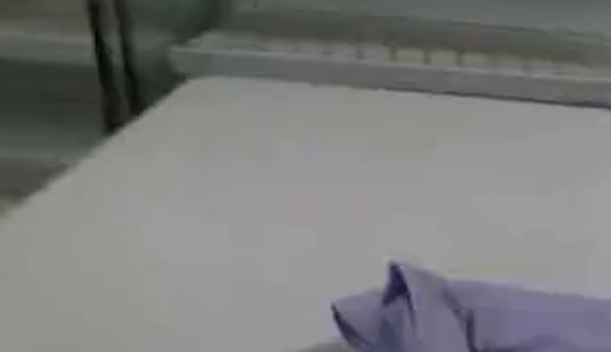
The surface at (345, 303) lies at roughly 25.9 centimeters from the camera.
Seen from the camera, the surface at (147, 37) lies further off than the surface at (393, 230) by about 65.6 centimeters.
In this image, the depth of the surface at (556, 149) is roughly 49.4 centimeters.
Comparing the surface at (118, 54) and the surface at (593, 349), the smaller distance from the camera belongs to the surface at (593, 349).
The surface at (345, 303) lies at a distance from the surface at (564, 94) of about 83.4 centimeters.
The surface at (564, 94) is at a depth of 96.0 centimeters.
